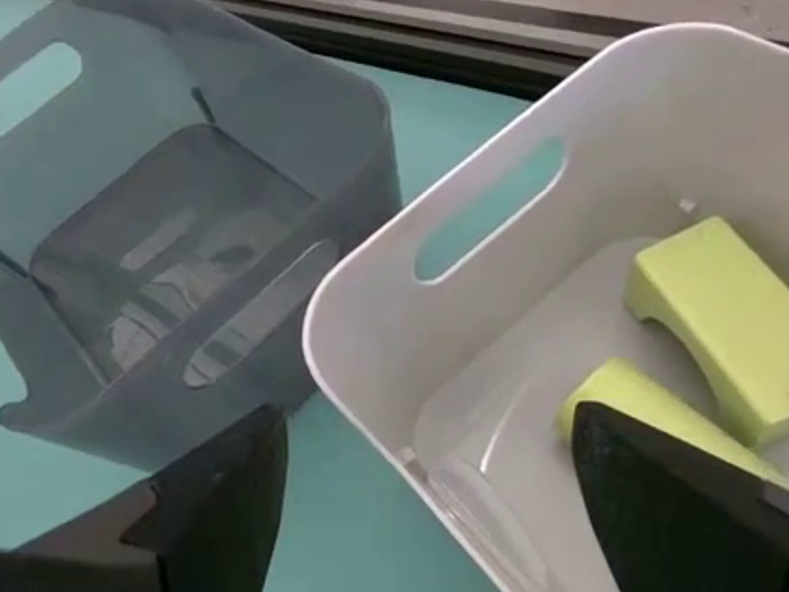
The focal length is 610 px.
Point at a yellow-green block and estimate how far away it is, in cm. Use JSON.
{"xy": [782, 369], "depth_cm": 15.4}
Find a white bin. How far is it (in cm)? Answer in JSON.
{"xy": [707, 123], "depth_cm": 16.6}
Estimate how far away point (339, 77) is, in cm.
18.5
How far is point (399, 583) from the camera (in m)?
0.182
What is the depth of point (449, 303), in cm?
17.9
